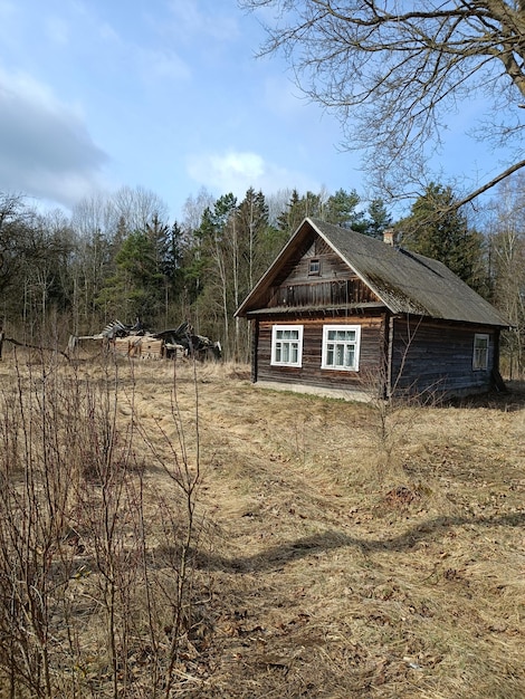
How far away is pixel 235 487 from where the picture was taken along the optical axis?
22.1ft

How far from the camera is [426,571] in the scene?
457 centimetres

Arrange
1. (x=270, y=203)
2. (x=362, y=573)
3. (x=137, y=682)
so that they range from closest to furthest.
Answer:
(x=137, y=682) → (x=362, y=573) → (x=270, y=203)

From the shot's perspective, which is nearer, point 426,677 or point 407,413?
point 426,677

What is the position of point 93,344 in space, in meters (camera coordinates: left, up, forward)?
(10.70, 0.32, 29.38)

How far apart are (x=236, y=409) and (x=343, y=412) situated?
289 centimetres

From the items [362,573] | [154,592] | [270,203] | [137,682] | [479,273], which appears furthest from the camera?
[270,203]

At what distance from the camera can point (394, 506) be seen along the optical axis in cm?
608

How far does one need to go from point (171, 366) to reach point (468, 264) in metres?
21.0

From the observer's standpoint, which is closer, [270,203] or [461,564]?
[461,564]

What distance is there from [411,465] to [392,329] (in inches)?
270

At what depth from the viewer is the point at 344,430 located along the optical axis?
10.1 meters

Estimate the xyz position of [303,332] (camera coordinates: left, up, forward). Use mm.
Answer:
(-1439, 611, 16406)

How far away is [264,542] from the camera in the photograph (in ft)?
16.4

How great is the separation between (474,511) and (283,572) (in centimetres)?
289

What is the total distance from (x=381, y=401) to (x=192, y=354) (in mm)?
4577

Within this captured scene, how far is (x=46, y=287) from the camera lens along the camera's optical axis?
124ft

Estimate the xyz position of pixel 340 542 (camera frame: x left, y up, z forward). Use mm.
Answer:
(-842, -2091, 5043)

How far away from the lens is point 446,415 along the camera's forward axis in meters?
12.3

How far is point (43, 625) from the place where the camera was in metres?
2.08

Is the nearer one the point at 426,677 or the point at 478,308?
the point at 426,677

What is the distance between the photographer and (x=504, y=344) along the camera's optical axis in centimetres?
3291

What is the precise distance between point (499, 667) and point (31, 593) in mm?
3022
